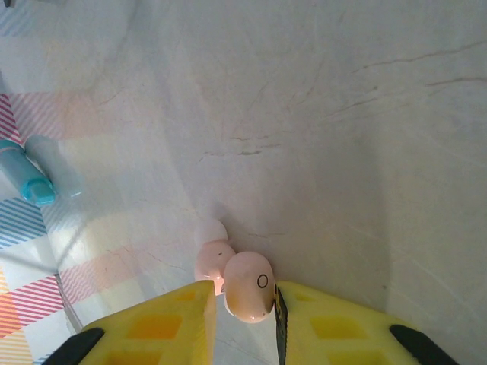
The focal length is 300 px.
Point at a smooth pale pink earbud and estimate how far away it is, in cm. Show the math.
Position in the image: (249, 277)
Edges: (249, 252), (249, 322)
Apparent size = 322 - 252 = 70 px
Real size ≈ 2.1 cm
Distance = focal length × real size / apparent size = 300 × 2.1 / 70 = 9.0 cm
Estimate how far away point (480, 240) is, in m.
0.053
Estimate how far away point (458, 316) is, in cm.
5.9
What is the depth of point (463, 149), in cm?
5.1
